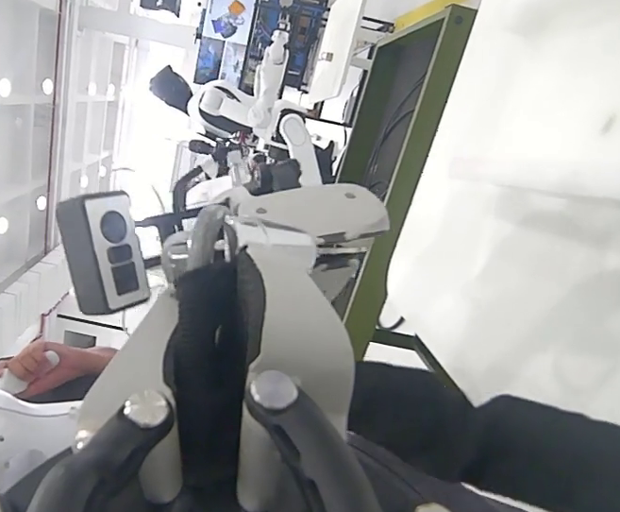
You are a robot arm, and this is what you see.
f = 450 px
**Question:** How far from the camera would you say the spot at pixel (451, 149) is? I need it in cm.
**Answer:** 56.0

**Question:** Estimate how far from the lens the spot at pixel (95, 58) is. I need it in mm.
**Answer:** 5236

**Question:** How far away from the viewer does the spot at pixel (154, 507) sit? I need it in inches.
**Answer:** 3.1

